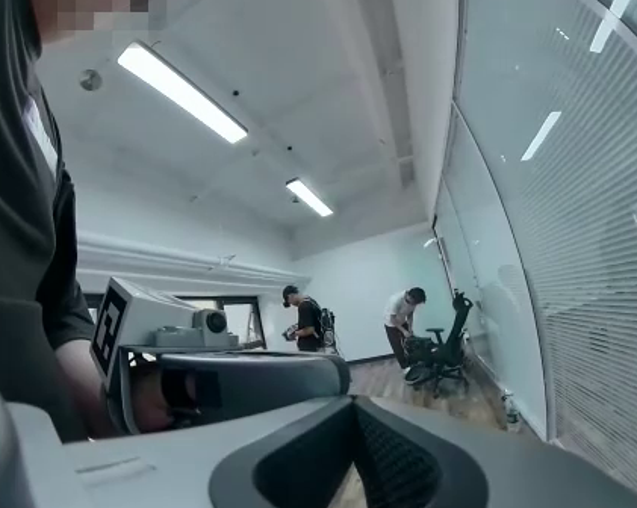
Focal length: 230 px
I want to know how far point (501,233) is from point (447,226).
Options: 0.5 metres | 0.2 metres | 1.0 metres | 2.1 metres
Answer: 2.1 metres
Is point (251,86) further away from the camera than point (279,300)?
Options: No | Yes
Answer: No
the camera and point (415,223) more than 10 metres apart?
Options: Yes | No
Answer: No
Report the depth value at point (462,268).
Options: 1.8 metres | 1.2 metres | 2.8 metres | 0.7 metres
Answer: 2.8 metres
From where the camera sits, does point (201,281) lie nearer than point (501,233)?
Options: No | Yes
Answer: No
